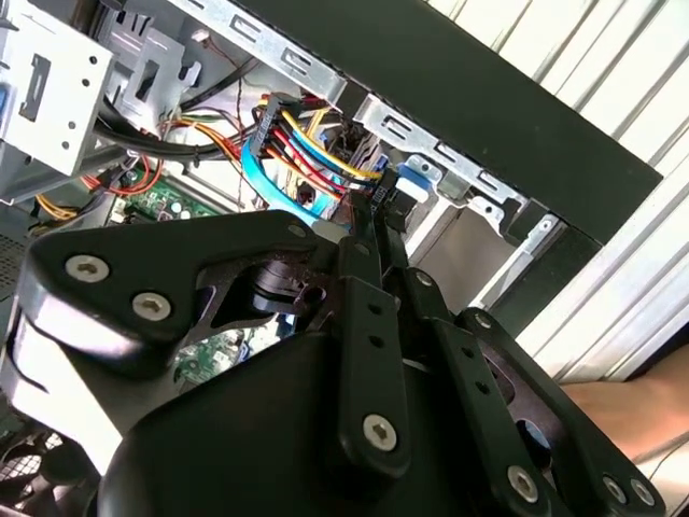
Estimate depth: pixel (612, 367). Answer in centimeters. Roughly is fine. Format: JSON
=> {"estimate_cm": 43}
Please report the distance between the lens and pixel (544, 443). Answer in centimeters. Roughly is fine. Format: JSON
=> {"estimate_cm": 10}
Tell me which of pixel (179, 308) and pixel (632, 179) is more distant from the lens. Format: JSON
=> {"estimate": "pixel (632, 179)"}
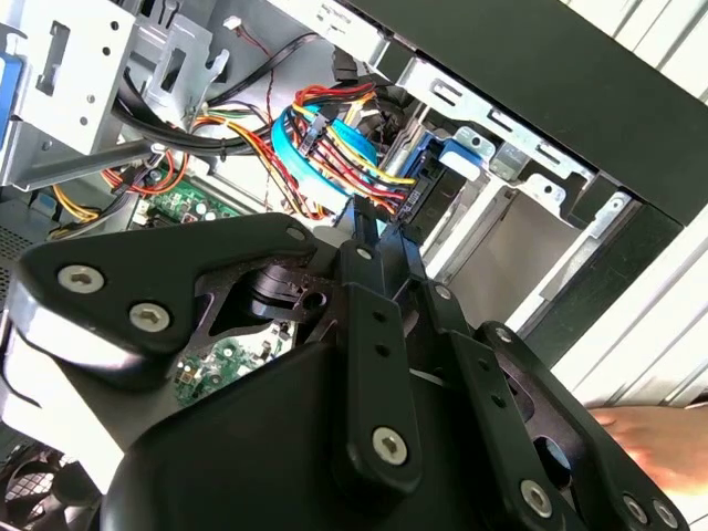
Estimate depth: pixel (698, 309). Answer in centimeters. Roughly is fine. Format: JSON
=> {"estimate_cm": 36}
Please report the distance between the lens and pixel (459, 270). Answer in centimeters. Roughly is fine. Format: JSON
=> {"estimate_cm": 36}
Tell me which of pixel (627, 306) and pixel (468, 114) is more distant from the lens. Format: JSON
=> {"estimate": "pixel (627, 306)"}
